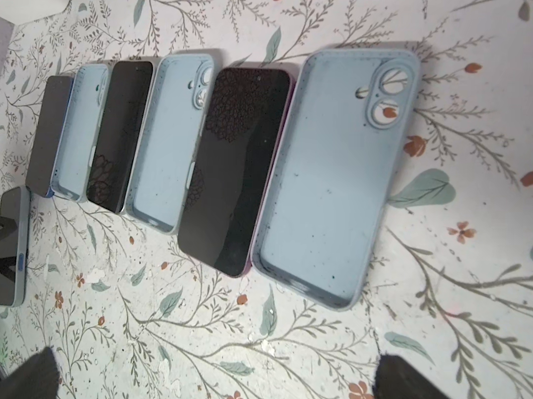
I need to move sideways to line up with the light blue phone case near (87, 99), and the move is 152 mm left.
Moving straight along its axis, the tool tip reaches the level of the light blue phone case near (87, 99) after 337 mm.
